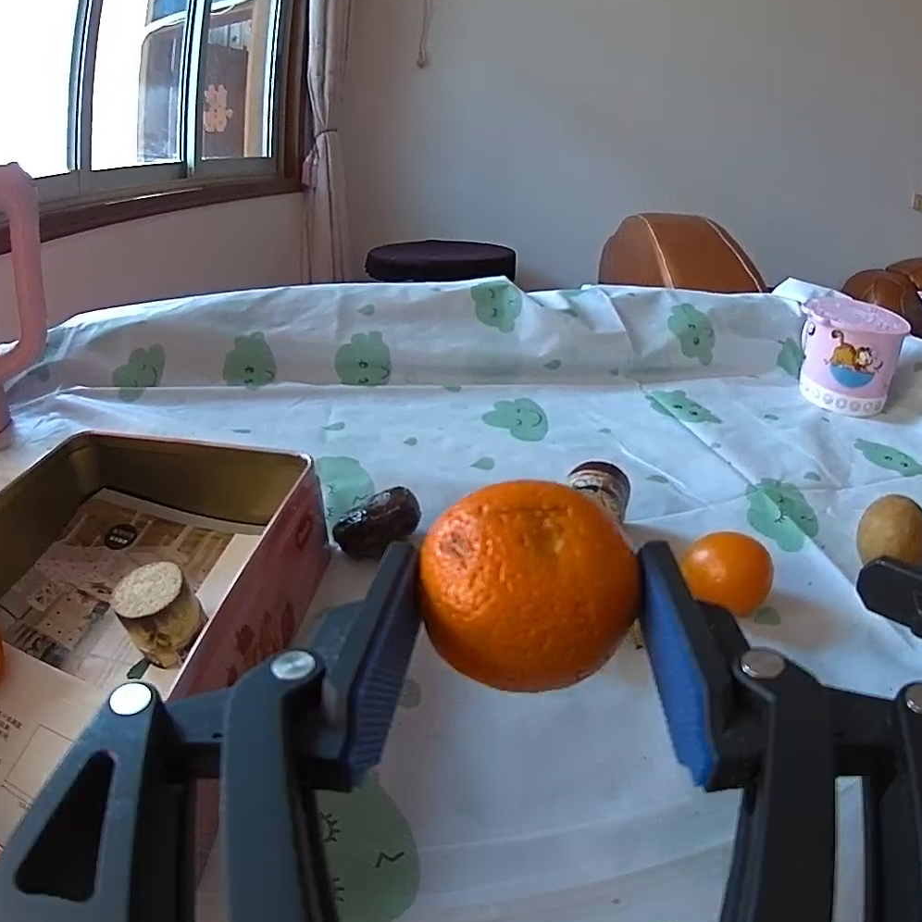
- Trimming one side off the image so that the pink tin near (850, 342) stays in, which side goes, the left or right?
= left
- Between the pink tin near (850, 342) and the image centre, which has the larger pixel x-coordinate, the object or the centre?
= the object
